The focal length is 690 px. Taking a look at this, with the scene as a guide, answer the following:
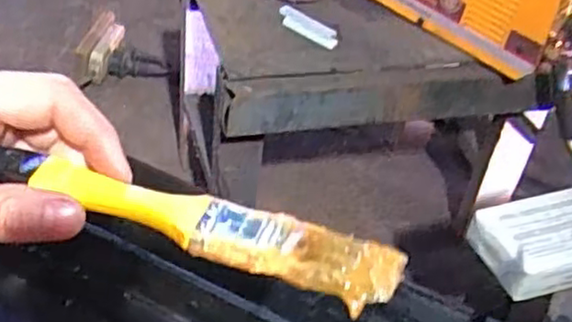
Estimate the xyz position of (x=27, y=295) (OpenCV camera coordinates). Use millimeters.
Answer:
(-186, 97, 475)

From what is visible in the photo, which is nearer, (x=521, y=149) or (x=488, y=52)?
(x=488, y=52)

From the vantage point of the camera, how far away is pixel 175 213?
255mm

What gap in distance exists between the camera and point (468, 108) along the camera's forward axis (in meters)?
0.740

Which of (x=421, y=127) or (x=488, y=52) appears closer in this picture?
(x=488, y=52)

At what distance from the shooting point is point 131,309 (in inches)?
18.38

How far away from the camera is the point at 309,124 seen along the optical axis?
0.699m

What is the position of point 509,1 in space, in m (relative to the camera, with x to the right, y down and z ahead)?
(0.203, -0.144, 0.669)

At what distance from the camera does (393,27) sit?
29.60 inches

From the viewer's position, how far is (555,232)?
61.5 centimetres

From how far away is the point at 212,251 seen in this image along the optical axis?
244 mm

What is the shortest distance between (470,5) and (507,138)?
0.629 feet

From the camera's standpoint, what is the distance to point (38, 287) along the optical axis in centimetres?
47.8

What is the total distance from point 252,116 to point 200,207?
42.4 centimetres

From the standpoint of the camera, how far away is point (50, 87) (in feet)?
0.848

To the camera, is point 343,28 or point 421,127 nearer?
point 343,28

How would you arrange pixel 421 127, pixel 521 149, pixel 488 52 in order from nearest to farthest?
pixel 488 52 → pixel 521 149 → pixel 421 127

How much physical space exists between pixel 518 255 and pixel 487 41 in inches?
8.95

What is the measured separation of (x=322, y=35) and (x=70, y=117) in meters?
0.485

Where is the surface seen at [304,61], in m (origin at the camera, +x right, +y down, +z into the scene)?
(0.016, -0.094, 0.682)

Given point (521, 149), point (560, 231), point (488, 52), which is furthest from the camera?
point (521, 149)

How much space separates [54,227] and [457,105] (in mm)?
555

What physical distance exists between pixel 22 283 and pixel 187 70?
1.389 feet
